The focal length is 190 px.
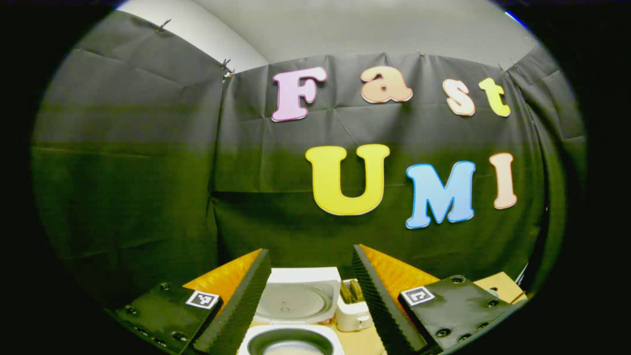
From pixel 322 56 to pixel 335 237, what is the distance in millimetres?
1129

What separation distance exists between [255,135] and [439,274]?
127.8cm

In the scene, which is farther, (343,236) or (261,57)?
(261,57)

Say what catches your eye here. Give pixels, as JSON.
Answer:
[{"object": "rice cooker", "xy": [291, 353]}]

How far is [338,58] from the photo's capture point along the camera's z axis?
87.3 centimetres

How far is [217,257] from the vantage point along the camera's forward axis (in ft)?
2.752

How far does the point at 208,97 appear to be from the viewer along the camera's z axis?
34.37 inches

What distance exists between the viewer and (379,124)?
0.784 meters

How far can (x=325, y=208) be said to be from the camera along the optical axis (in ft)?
2.670

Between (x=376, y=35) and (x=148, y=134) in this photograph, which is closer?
(x=148, y=134)

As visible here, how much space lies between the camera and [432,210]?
72.4cm

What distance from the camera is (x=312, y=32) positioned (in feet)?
5.728

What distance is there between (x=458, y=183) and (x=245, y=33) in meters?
2.932

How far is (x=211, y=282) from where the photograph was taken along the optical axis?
86 millimetres

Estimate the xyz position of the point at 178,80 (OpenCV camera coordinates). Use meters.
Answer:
(-0.694, -0.552, 0.635)

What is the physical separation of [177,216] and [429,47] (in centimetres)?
318.7

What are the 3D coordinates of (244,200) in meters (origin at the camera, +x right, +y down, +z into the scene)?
(-0.351, 0.132, 0.874)

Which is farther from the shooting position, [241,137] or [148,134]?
[241,137]
